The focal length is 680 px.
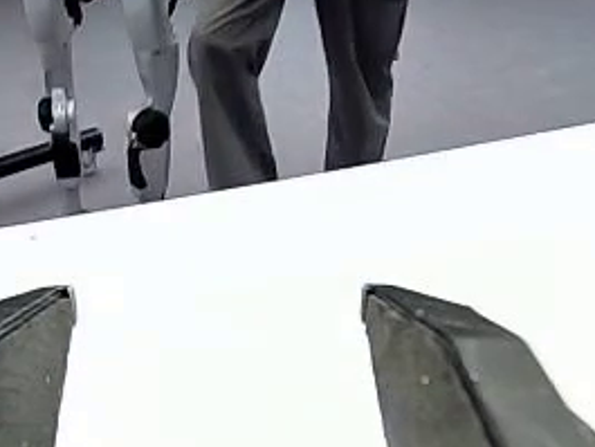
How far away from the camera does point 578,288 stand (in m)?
0.349

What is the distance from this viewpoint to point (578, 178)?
442mm

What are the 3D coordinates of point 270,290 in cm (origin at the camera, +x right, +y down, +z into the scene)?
(-1.4, 3.4, 34.4)

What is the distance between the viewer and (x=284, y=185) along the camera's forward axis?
43.2cm

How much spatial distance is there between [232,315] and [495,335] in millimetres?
259

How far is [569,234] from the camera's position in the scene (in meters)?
0.388

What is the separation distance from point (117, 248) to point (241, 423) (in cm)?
14.5

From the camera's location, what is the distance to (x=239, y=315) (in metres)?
0.326

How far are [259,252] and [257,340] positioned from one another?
0.233 feet

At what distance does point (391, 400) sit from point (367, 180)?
352mm

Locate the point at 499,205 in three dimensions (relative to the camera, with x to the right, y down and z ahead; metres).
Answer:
(0.117, -0.010, 0.415)

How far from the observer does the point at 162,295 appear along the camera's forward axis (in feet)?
1.111

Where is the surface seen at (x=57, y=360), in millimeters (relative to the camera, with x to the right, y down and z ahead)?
(-33, 19, 90)

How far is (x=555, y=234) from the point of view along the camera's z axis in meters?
0.388

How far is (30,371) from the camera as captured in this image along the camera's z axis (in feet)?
0.262

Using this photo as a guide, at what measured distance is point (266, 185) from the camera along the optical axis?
432 mm
